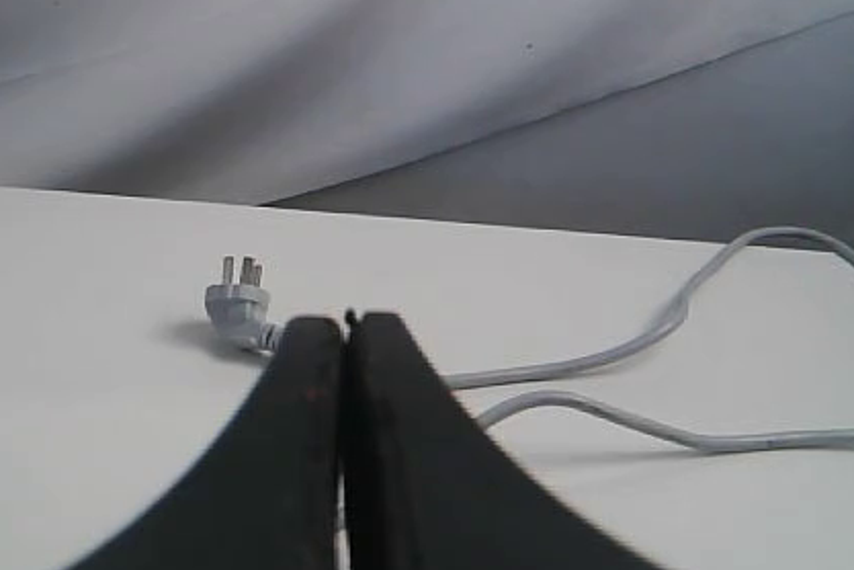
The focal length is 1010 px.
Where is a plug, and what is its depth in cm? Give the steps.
Location: (236, 310)
Edges: (207, 317), (269, 303)
Span in pixels = sqrt((269 - 207)^2 + (317 - 303)^2) = 64 px
True span: about 3.4 cm
Depth = focal length * true span / span in pixels = 1010 * 3.4 / 64 = 53.7 cm
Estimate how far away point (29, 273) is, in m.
0.604
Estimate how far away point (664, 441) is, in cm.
49.4
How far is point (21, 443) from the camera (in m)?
0.456
